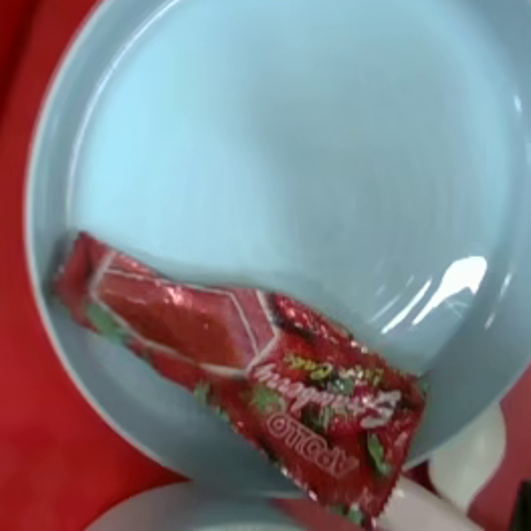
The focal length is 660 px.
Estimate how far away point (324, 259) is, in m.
0.23
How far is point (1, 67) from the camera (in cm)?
18.3
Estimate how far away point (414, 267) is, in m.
0.23
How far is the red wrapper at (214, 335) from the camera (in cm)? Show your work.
True size ≈ 12.6 cm
Edge pixels: (75, 240), (403, 465)
Size in the image = √((403 - 75)² + (465 - 240)²) = 398 px
Depth = focal length × true size / size in the image = 660 × 12.6 / 398 = 20.9 cm
